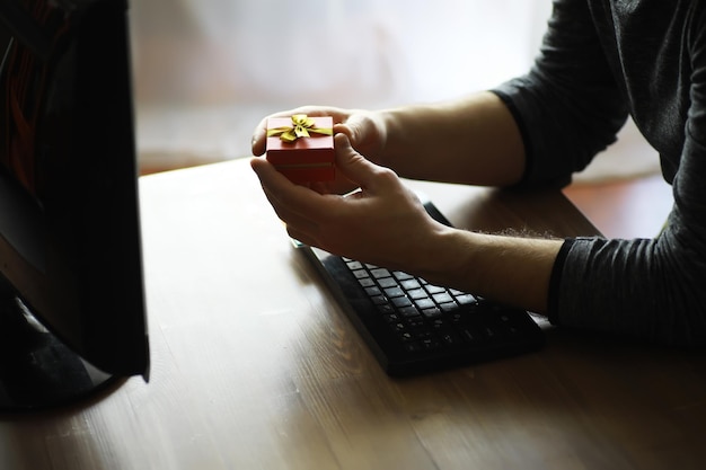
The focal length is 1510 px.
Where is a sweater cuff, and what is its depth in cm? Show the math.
Pixel: (557, 282)
Opposite edges: (550, 322), (565, 239)
Size in the image = sqrt((565 - 550)^2 + (322 - 239)^2) = 84 px
Real size: about 8.5 cm
Distance = focal length * real size / size in the image = 1510 * 8.5 / 84 = 152.8 cm
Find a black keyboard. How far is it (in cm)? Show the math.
Pixel: (425, 318)
Opposite edges: (306, 250), (536, 349)
Size in the image = sqrt((536 - 306)^2 + (349 - 250)^2) = 250 px
Real size: about 24.8 cm
Distance = focal length * real size / size in the image = 1510 * 24.8 / 250 = 149.8 cm
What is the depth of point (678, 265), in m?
1.492
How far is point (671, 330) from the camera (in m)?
1.479
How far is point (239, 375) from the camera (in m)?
1.437
